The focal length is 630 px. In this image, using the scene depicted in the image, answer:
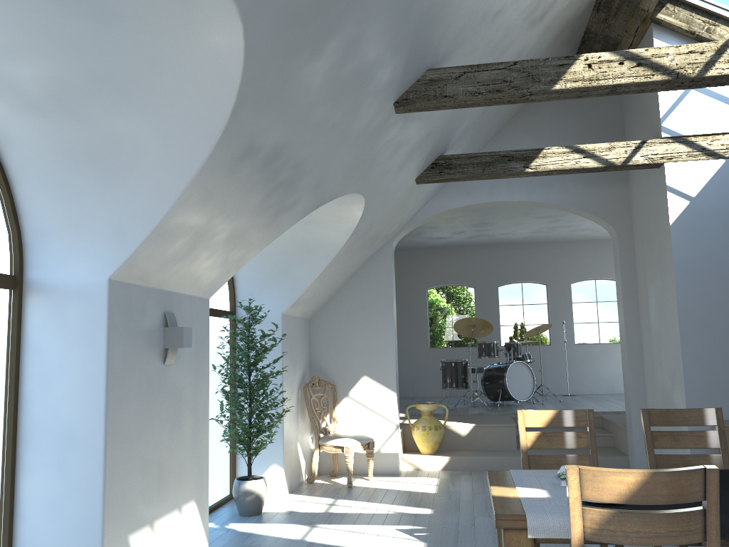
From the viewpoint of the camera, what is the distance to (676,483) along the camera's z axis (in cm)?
199

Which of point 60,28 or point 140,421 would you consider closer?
point 60,28

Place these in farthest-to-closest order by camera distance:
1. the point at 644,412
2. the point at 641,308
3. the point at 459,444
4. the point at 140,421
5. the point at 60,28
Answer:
the point at 459,444 > the point at 641,308 > the point at 644,412 > the point at 140,421 > the point at 60,28

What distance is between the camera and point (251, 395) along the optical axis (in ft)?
18.8

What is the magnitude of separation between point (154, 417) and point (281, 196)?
62.4 inches

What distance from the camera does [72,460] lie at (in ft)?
10.6

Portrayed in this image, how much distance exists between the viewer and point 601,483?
2.03 meters

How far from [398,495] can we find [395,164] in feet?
10.5

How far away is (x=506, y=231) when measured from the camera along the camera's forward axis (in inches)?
437

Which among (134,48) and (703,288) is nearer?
(134,48)

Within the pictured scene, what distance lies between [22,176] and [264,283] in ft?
10.9

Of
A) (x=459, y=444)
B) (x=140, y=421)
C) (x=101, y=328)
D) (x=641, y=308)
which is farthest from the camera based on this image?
(x=459, y=444)

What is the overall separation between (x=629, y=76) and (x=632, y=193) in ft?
10.6

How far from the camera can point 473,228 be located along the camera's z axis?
426 inches

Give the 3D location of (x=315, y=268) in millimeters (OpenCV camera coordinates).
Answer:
(-491, -54, 6352)

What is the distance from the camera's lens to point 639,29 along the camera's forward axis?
20.7 ft

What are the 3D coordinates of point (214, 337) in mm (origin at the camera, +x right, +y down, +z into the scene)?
(-1429, 608, 6022)

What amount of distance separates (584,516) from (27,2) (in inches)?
107

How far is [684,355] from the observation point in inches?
225

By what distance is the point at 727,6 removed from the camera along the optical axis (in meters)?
5.84

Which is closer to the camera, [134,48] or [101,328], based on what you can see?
[134,48]

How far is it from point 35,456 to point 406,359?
960 cm

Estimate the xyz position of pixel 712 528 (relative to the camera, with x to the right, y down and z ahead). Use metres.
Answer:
(1.10, 0.80, 2.00)
